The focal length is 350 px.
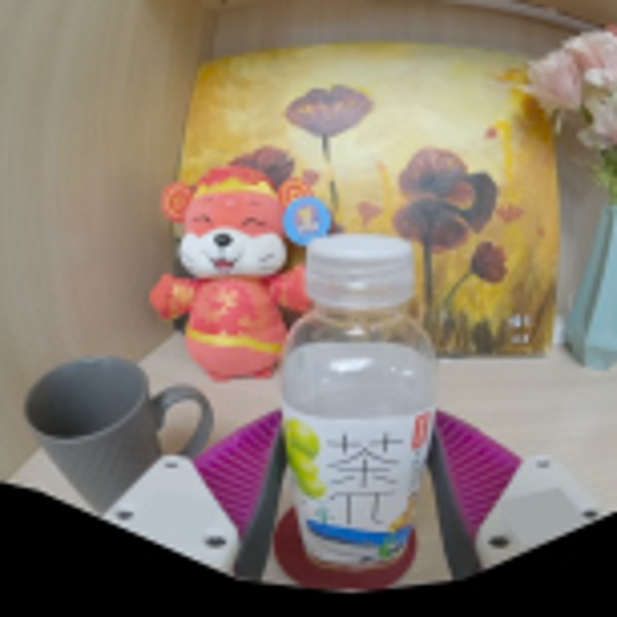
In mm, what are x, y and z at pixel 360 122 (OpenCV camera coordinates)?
(58, -220, 376)

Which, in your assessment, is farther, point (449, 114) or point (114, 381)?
point (449, 114)

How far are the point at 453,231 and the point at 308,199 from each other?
0.551 ft

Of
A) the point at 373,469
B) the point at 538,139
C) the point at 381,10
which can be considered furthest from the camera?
the point at 381,10

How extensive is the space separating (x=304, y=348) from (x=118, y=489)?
134 mm

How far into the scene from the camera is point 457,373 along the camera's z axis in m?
0.37

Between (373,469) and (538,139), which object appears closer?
(373,469)

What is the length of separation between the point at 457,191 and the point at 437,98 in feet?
0.40

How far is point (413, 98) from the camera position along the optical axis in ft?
1.17

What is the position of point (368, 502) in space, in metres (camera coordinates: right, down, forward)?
(0.023, 0.083, 0.132)

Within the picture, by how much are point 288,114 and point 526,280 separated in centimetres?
35.8

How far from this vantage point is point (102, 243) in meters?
0.33

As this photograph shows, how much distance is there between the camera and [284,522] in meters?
0.20

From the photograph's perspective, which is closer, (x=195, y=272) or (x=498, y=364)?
(x=195, y=272)

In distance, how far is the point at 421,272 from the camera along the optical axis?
0.39m

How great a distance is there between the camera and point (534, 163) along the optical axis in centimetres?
33.1

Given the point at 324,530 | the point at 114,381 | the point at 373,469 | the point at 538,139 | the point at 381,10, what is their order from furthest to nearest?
the point at 381,10, the point at 538,139, the point at 114,381, the point at 324,530, the point at 373,469

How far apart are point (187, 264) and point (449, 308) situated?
29.2cm

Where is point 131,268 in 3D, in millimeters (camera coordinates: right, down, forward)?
(-216, -43, 386)

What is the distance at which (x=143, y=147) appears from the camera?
1.181ft

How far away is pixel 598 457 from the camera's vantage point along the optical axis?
20.2 cm

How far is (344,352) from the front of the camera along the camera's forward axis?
119 mm
